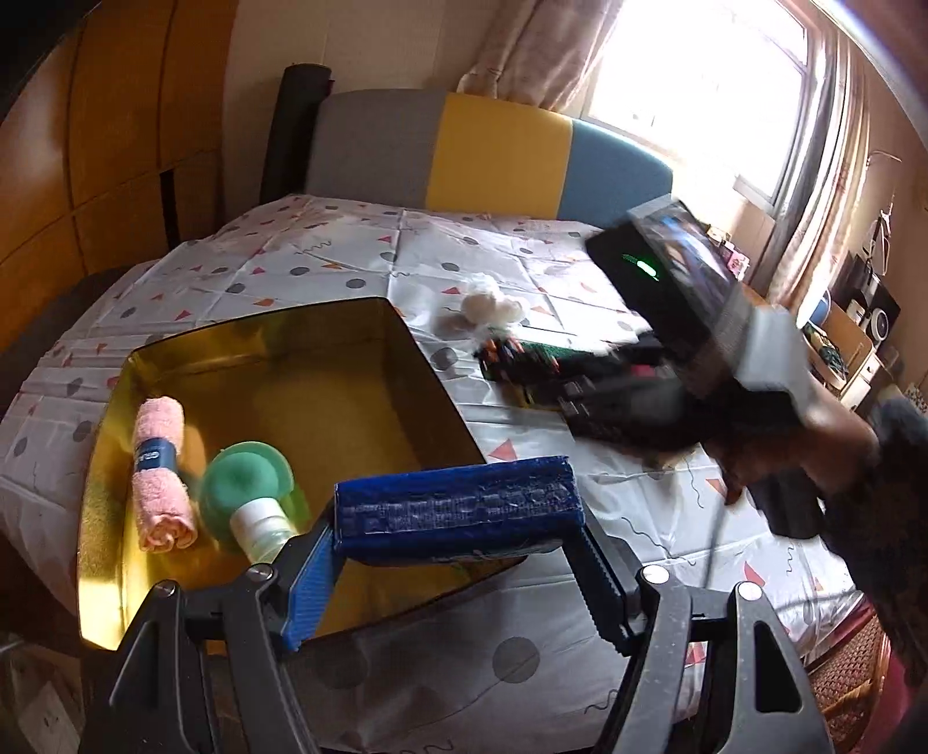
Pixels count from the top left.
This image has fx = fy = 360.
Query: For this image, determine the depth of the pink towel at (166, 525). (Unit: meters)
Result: Maybe 0.161 meters.
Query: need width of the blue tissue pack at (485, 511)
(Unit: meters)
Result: roughly 0.027 meters
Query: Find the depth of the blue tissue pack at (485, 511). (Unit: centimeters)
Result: Around 9.7 centimeters.
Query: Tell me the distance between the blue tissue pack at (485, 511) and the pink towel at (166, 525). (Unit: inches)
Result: About 8.2 inches.
